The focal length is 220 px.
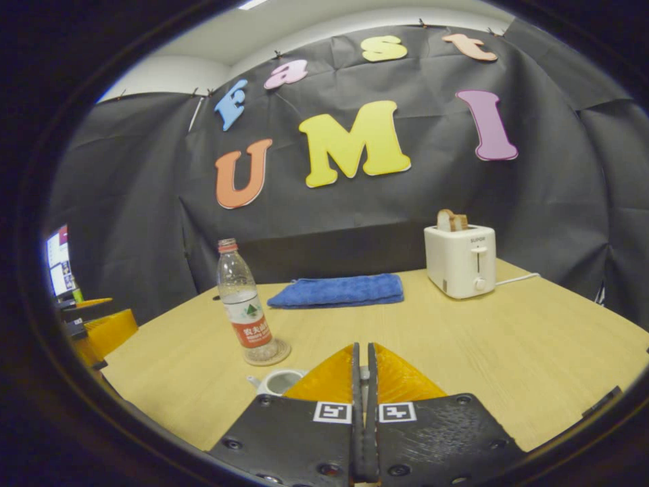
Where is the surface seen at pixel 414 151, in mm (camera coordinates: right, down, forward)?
(285, -361, 646)

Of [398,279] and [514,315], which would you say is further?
[398,279]

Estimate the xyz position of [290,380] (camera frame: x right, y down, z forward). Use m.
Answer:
(-0.045, 0.167, 0.200)

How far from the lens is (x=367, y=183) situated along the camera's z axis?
73.0 cm

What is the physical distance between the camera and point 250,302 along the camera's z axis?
312 mm

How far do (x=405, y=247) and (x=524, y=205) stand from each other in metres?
0.470

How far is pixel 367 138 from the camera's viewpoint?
0.707 meters

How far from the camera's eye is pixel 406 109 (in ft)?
2.065

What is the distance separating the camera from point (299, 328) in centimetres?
44.4

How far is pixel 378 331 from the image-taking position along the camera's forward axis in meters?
0.374

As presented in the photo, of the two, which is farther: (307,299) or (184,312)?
(184,312)

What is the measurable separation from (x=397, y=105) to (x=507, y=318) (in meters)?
0.824

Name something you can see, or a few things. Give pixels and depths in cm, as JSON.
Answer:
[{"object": "teapot", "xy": [277, 381], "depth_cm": 19.4}, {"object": "bottle", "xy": [241, 304], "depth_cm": 30.3}, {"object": "white toaster", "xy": [460, 260], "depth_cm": 41.6}, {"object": "wooden table", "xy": [506, 352], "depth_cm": 20.1}]

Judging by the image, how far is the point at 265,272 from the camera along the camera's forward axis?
3.008 ft

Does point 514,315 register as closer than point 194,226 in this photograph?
Yes

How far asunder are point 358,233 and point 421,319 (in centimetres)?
43.8

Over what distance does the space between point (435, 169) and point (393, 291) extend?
1.528 ft

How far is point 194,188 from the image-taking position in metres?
0.980
